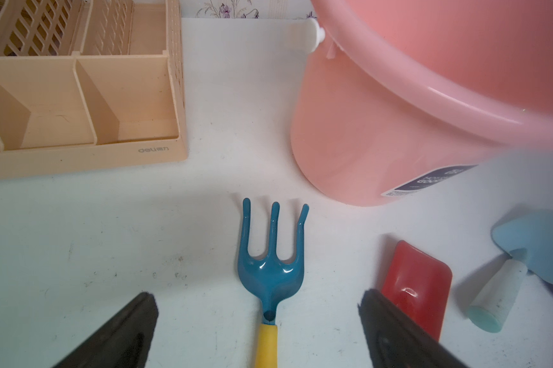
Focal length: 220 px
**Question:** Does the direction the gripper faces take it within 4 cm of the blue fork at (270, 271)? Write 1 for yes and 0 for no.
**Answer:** 0

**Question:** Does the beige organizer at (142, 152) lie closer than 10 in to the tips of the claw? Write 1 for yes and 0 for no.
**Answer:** 1

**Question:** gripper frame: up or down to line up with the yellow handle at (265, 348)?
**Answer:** down

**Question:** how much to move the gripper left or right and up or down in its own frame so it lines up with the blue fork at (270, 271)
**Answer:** 1.1 cm right and 9.2 cm down

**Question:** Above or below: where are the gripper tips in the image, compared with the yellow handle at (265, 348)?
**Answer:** above

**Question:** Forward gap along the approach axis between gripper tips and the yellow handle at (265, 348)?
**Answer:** 4.4 cm

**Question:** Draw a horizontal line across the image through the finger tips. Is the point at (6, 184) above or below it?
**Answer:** above

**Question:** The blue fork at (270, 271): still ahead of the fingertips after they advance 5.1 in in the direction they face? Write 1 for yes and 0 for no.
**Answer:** 0

